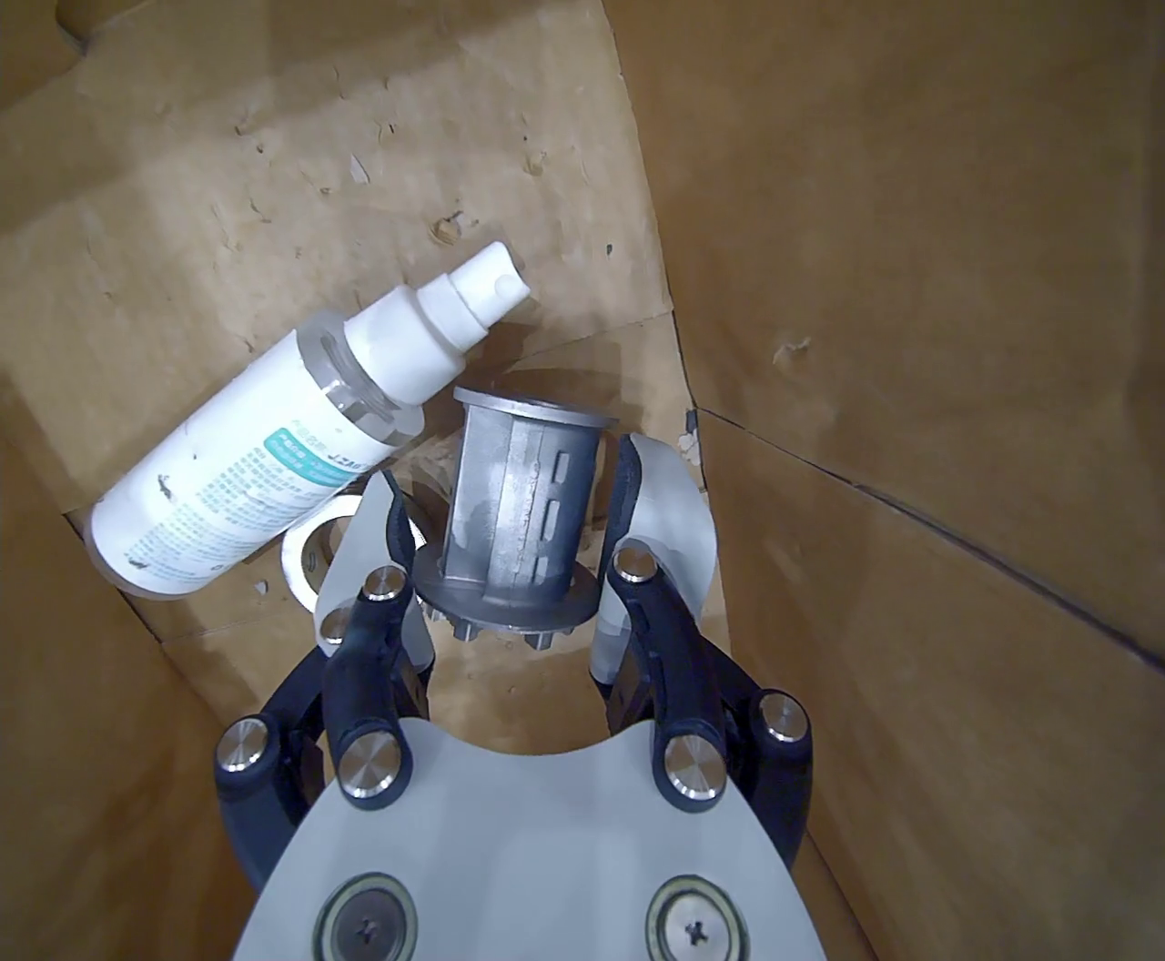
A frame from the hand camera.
For a two-finger grasp, how wide is the smooth white plastic spray bottle seen at [257, 463]?
Answer: roughly 36 mm
